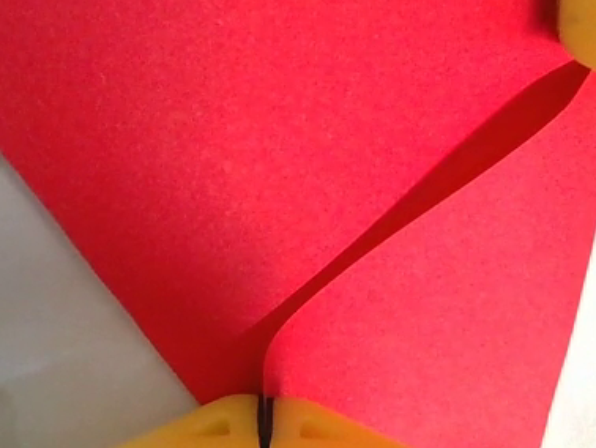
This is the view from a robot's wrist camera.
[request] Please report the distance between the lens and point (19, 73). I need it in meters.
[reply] Approximately 0.069 m
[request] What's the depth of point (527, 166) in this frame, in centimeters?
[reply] Approximately 10.4 cm
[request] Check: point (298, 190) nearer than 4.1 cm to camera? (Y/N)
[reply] N
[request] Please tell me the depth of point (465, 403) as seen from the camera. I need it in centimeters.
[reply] Approximately 11.3 cm
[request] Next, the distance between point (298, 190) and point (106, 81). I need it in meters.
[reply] Approximately 0.030 m
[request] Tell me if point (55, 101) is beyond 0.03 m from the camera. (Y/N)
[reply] Y
